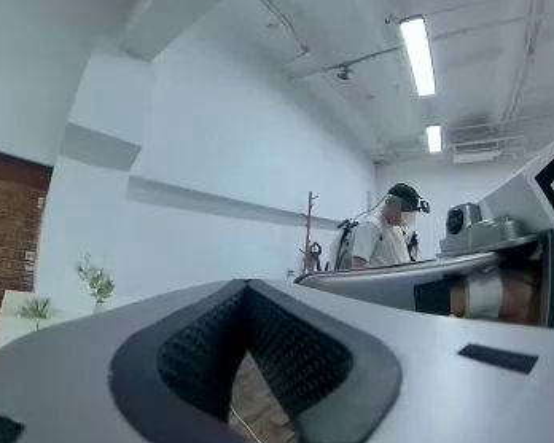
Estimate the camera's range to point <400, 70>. Approximately 260.0 cm
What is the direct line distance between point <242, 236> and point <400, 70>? Approximately 286.3 cm
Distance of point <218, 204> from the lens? Approximately 201.5 cm
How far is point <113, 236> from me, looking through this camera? Approximately 116.9 cm
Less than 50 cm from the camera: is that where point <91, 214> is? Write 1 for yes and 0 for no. 0
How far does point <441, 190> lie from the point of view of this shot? Approximately 461.8 cm
